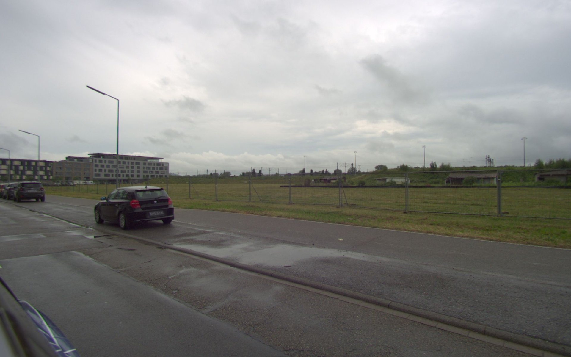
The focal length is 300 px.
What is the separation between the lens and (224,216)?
522 inches

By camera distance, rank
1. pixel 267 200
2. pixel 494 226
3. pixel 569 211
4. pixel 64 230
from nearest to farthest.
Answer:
pixel 494 226
pixel 64 230
pixel 569 211
pixel 267 200

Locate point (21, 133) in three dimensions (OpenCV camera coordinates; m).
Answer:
(-37.40, -6.20, 42.75)

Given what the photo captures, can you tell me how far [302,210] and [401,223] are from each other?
549 centimetres

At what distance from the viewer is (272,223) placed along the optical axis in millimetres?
10919

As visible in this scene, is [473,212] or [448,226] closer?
[448,226]

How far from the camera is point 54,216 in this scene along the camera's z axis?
1499 cm

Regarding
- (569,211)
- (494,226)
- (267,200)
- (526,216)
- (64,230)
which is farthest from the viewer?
(267,200)

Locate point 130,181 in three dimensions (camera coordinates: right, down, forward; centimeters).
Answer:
(-1617, 47, 3180)

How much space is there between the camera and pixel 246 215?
13336 millimetres

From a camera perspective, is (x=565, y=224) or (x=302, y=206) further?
(x=302, y=206)

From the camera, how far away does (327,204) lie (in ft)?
62.1

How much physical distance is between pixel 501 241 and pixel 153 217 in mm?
10122

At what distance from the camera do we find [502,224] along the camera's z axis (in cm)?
1025

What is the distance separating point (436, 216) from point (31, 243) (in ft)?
47.1

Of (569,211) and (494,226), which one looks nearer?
(494,226)

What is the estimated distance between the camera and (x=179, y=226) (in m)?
10.7

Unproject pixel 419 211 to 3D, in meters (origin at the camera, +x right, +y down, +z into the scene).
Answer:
(6.44, 1.56, 13.83)

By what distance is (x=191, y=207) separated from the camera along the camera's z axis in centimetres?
1800

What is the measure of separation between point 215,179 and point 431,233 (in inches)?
670

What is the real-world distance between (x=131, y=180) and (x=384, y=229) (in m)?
29.4

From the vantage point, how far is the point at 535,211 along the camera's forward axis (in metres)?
13.5

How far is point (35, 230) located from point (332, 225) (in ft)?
34.4
